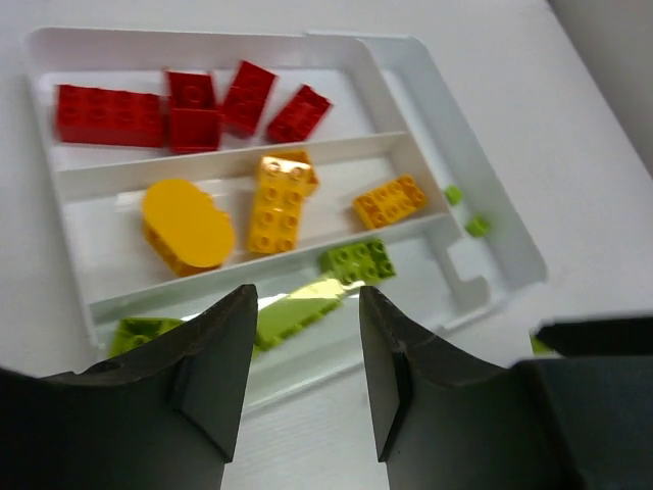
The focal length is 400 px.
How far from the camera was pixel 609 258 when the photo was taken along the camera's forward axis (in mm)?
451

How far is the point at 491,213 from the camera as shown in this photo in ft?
1.220

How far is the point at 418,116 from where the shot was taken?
40.9cm

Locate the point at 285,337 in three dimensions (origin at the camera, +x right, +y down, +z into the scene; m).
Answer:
(-0.027, 0.053, 0.246)

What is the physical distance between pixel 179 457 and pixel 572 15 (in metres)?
0.875

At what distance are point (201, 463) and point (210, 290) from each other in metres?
0.180

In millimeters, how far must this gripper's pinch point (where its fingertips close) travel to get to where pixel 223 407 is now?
57

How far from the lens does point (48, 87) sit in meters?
0.272

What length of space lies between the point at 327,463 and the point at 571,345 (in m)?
0.166

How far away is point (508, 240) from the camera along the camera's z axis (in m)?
0.364

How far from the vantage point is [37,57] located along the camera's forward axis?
0.870 feet

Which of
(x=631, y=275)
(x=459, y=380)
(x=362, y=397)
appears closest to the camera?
(x=459, y=380)

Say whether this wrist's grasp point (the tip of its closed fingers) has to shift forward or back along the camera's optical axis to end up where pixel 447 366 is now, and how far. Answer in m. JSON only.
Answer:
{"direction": "back", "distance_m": 0.075}

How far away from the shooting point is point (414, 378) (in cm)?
7.0

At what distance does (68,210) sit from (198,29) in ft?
0.657

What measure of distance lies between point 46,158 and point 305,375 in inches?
8.57

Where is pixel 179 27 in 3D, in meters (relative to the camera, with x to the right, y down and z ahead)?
(-0.127, -0.190, 0.336)

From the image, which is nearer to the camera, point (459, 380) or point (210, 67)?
point (459, 380)

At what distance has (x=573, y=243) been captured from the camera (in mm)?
436

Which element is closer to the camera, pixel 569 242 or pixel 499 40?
pixel 569 242

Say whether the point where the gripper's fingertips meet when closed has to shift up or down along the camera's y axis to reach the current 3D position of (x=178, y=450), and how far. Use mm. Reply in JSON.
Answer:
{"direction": "down", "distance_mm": 20}

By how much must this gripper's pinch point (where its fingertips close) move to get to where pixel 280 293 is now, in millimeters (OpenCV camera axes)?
(-28, 14, 130)

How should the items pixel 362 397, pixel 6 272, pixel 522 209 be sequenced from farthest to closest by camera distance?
pixel 522 209 > pixel 362 397 > pixel 6 272

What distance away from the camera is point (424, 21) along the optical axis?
0.491 m

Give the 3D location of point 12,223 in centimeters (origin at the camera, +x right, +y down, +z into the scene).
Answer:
(-18.5, -1.6, 23.1)

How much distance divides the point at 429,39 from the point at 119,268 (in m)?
0.434

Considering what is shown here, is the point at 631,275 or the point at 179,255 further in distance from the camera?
the point at 631,275
